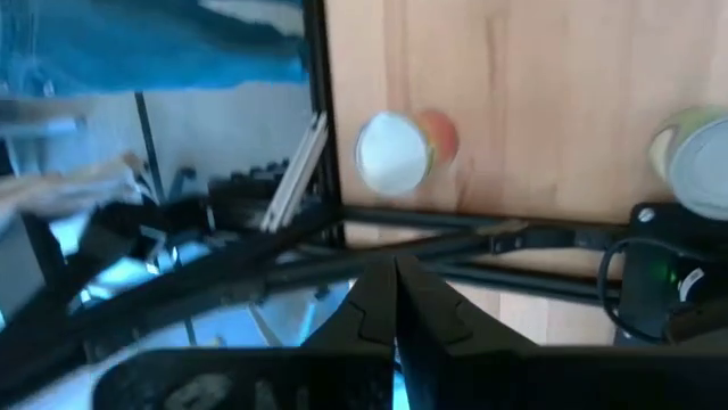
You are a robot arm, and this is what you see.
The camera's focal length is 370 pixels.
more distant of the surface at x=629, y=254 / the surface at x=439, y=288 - the surface at x=629, y=254
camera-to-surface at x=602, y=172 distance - 0.311m
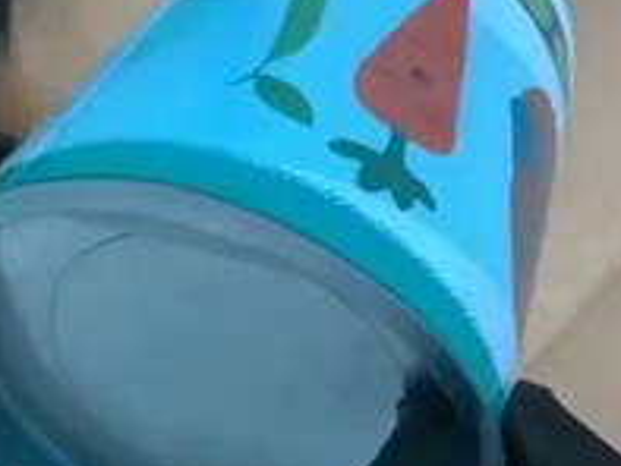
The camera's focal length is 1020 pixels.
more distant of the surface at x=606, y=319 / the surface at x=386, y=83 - the surface at x=606, y=319
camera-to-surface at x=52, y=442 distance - 0.124m
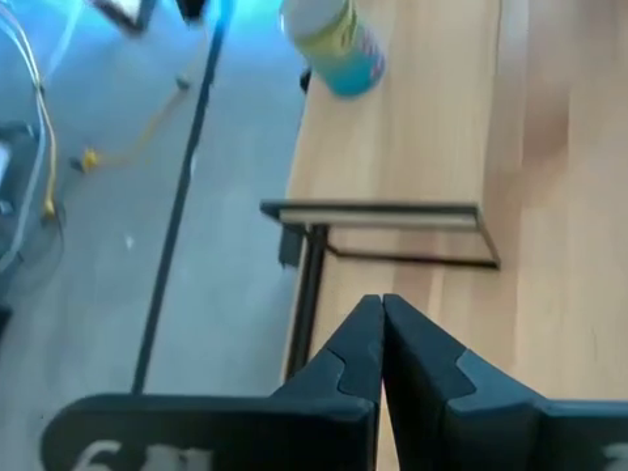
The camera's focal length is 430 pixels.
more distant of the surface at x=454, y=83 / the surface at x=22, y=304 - the surface at x=22, y=304
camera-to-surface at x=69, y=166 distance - 2.541m
